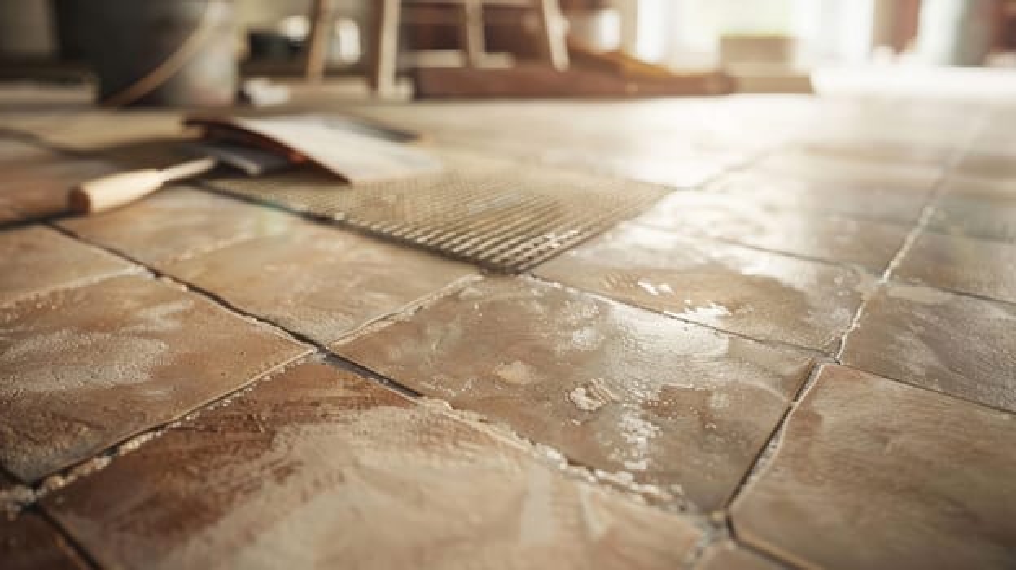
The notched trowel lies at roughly 94.2 cm from the camera.
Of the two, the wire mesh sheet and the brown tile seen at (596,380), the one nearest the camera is the brown tile.
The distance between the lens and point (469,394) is 49.8 cm.
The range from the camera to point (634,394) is 50.0 cm.
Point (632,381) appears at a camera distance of 51.2 cm.
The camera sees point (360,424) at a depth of 47.3 cm.
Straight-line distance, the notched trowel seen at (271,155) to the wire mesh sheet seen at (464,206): 25.4 cm.
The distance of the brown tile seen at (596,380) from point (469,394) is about 7.5 cm.
